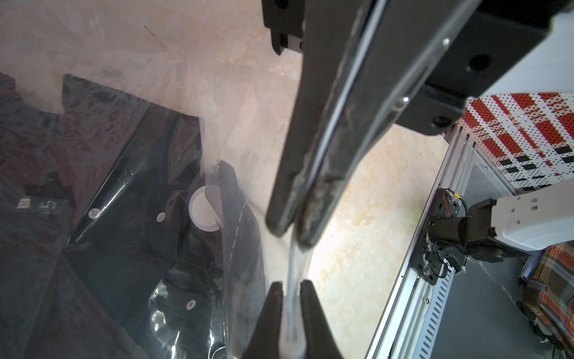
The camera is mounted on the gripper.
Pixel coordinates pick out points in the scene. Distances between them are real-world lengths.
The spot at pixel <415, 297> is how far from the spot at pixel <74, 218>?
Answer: 21.6 inches
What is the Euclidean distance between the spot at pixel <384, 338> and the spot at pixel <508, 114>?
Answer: 21.9 inches
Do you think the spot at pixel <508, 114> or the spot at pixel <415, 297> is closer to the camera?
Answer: the spot at pixel <415, 297>
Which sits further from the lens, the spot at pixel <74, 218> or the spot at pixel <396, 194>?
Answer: the spot at pixel <396, 194>
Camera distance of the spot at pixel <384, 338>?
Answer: 14.1 inches
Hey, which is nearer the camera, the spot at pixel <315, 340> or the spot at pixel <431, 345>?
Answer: the spot at pixel <315, 340>
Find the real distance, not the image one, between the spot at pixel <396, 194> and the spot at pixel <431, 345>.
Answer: 11.0 inches
